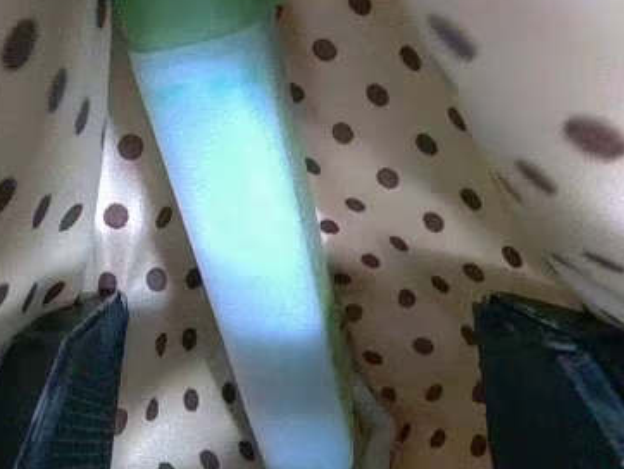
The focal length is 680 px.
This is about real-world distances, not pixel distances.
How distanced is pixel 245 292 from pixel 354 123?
2.9 cm

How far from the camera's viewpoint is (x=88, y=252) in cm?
8.7

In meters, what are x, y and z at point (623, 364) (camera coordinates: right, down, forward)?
(0.032, 0.014, 0.074)

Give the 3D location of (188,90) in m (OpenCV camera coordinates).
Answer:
(-0.014, -0.017, 0.078)

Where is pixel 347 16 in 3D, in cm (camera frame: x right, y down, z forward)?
(0.4, -2.7, 8.5)

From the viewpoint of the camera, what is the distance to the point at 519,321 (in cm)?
8.9

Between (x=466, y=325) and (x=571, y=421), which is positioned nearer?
(x=571, y=421)

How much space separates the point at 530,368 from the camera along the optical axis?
8.4 centimetres

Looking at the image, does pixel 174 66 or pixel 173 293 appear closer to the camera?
pixel 174 66

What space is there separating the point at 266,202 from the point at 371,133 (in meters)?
0.018

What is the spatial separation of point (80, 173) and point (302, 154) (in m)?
0.030

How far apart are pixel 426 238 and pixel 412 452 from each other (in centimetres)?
3.6

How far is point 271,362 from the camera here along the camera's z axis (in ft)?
0.347

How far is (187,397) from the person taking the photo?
4.62 inches

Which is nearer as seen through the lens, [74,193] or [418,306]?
[74,193]

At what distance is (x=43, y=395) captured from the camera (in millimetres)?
65

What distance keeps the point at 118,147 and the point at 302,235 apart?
2.9 centimetres

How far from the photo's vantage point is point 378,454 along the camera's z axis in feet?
0.383

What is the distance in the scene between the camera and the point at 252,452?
0.120 m

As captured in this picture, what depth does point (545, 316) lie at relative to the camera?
0.088 meters

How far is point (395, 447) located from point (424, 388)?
0.036ft
